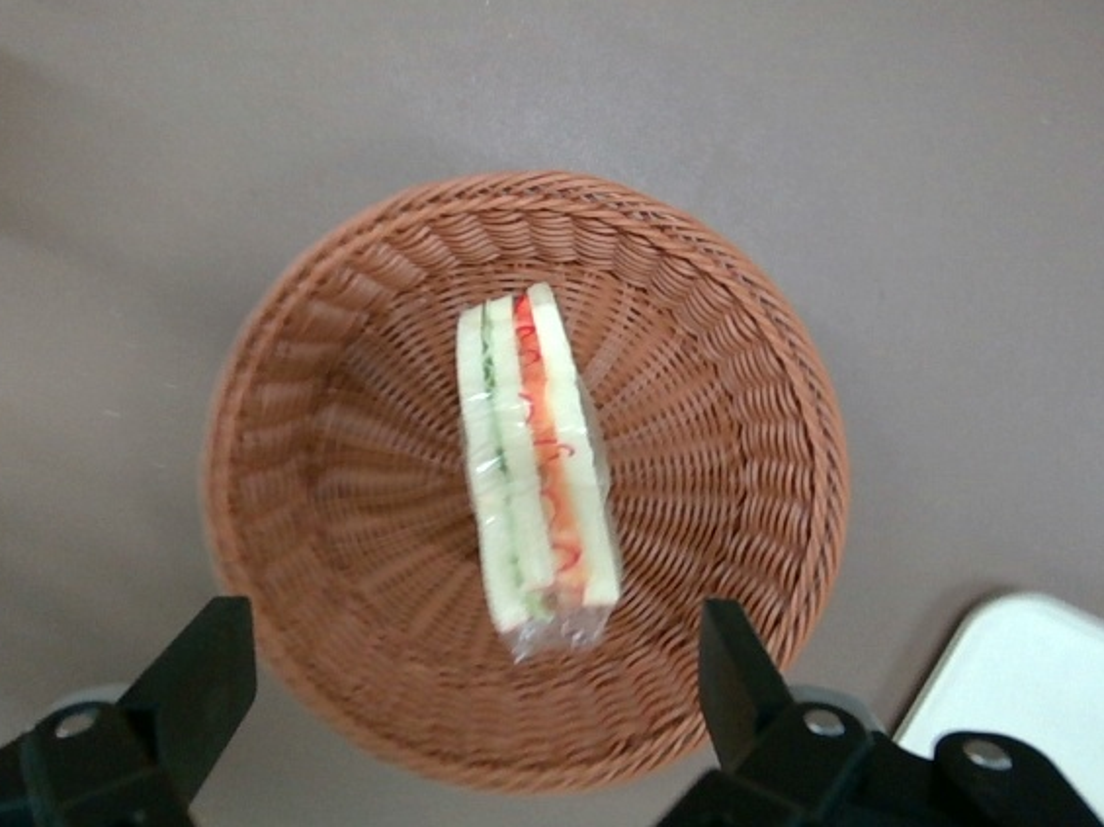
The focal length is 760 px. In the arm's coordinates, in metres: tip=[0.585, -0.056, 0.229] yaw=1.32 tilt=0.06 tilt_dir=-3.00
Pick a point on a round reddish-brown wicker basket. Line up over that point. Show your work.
Round reddish-brown wicker basket: at (301, 478)
Going straight down, the gripper lands at: (514, 464)
Error right in the image ≈ -0.113 m
Error up in the image ≈ -0.028 m
Image right, in the arm's axes = (cos(yaw), sin(yaw)) = (cos(1.32), sin(1.32)) = (0.248, 0.969)
Image up, in the arm's axes = (-sin(yaw), cos(yaw)) = (-0.969, 0.248)
Move = error right * image right + error up * image up = -0.113 * (0.248, 0.969) + (-0.028) * (-0.969, 0.248) = (-0.001, -0.116) m
New position = tip + move = (0.585, -0.056) + (-0.001, -0.116) = (0.584, -0.172) m
Distance to move = sqrt((-0.001)^2 + (-0.116)^2) = 0.116 m
Already lined up (within 0.02 m)? 0.116 >= 0.02, so no
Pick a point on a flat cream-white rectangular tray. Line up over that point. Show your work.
Flat cream-white rectangular tray: at (1061, 693)
Going straight down, the gripper lands at: (514, 464)
Error right in the image ≈ 0.292 m
Error up in the image ≈ -0.153 m
Image right, in the arm's axes = (cos(yaw), sin(yaw)) = (cos(1.32), sin(1.32)) = (0.248, 0.969)
Image up, in the arm's axes = (-sin(yaw), cos(yaw)) = (-0.969, 0.248)
Move = error right * image right + error up * image up = 0.292 * (0.248, 0.969) + (-0.153) * (-0.969, 0.248) = (0.221, 0.245) m
New position = tip + move = (0.585, -0.056) + (0.221, 0.245) = (0.806, 0.189) m
Distance to move = sqrt(0.221^2 + 0.245^2) = 0.330 m
Already lined up (within 0.02 m)? 0.330 >= 0.02, so no
